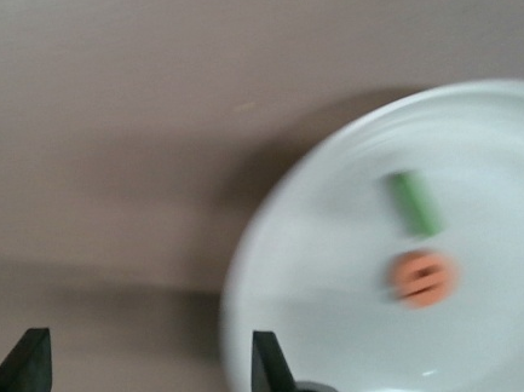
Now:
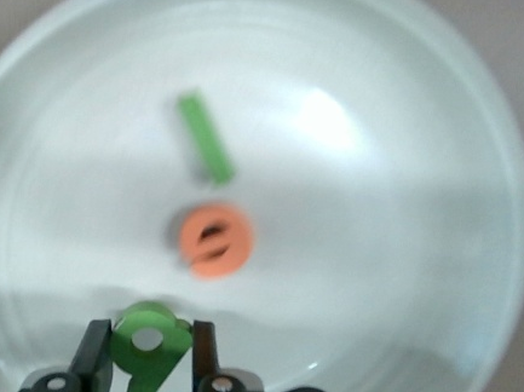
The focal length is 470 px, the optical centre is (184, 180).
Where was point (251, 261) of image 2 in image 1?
[446, 291]
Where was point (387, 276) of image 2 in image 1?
out of view
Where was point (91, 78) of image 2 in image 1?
[338, 169]
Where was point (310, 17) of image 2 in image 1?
[505, 113]
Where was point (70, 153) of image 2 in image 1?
[317, 222]
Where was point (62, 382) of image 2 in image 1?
on the gripper
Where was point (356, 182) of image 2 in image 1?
out of view
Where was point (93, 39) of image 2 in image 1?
[347, 144]
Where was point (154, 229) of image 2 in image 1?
[374, 271]
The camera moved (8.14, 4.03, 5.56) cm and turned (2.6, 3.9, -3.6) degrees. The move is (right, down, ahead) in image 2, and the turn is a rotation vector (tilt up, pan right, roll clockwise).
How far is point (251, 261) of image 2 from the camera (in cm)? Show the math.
Match in image 1: (446, 291)
Lens distortion: small
Without the rotation = (446, 291) rotated by (-2.6, -3.9, 3.6) degrees = (401, 325)
Disparity in x = 401 - 251 = 150 px
Pixels from centre = 401 - 184 = 217 px
Depth = (focal length * move right - pixels from centre * move ahead) / disparity = (470 * 8.14 - 217 * 5.56) / 150 = (3825.8 - 1206.52) / 150 = 2619.28 / 150 = 17.5 cm
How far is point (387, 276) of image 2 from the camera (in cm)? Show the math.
Match in image 1: out of view, so can't triangulate
Depth by eye ≈ 17.4 cm
